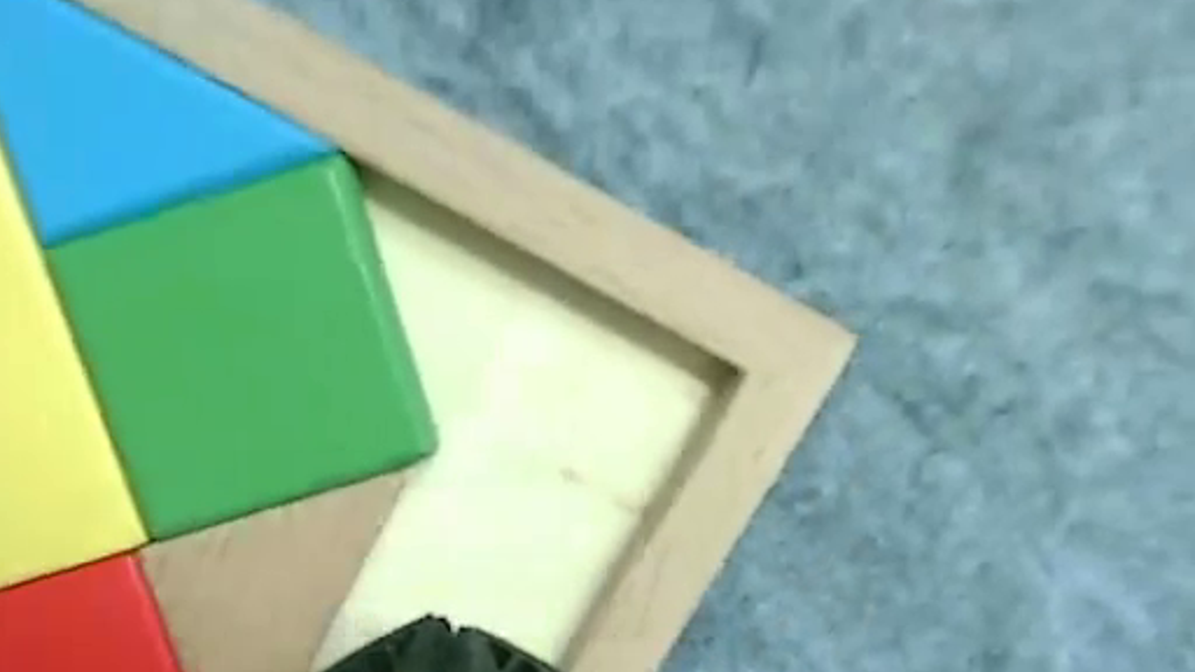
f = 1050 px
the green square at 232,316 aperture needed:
1.4 inches
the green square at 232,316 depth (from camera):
4.7 inches
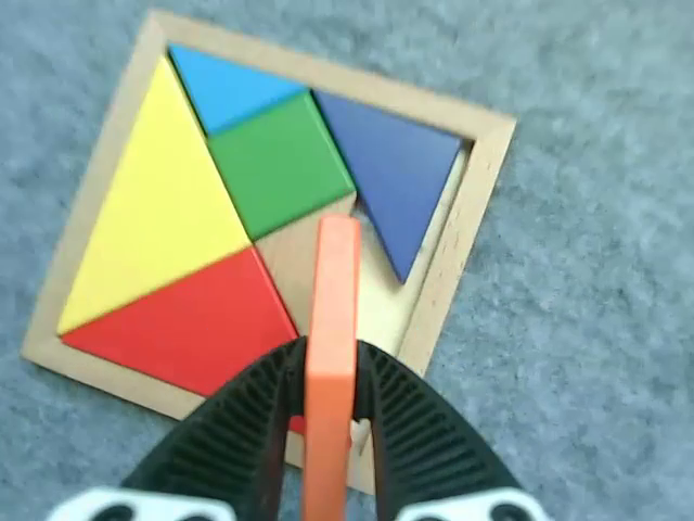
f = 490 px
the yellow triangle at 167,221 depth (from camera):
6.1 inches
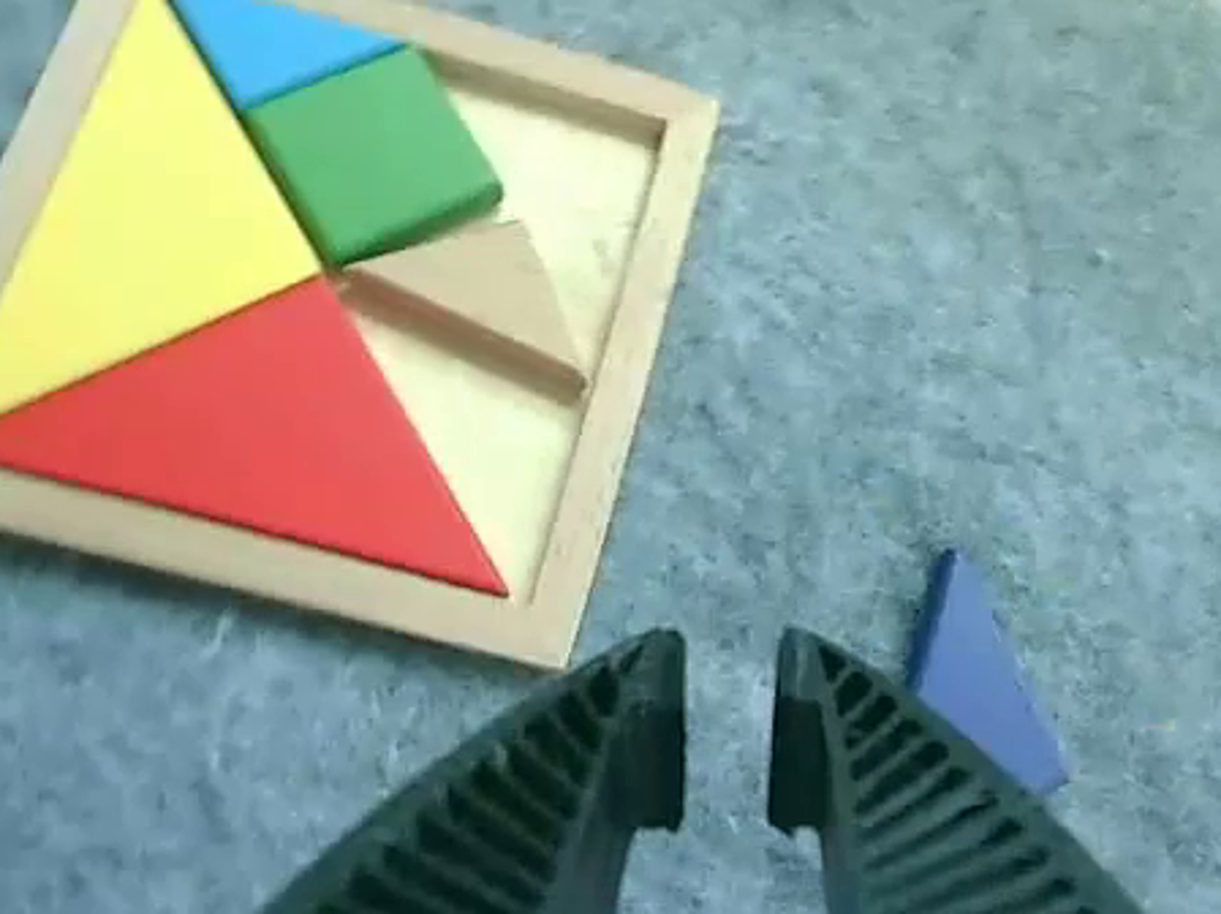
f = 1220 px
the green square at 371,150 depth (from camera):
9.0 inches
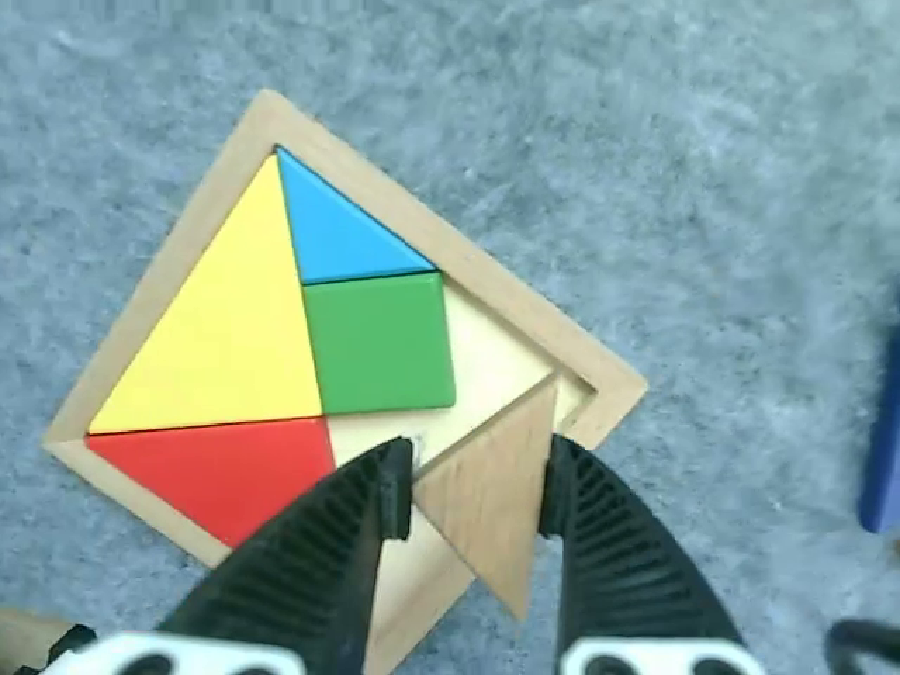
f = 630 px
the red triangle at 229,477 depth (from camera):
7.0 inches
